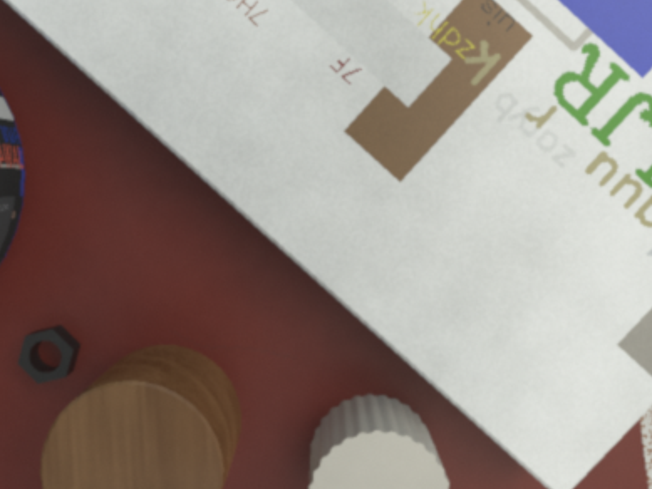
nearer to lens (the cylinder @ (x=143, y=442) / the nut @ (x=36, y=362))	the cylinder
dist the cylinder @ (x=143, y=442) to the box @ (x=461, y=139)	0.097 meters
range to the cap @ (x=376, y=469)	0.178 meters
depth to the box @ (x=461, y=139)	0.177 meters
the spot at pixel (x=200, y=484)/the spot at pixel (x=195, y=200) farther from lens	the spot at pixel (x=195, y=200)
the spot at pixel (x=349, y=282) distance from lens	0.180 meters
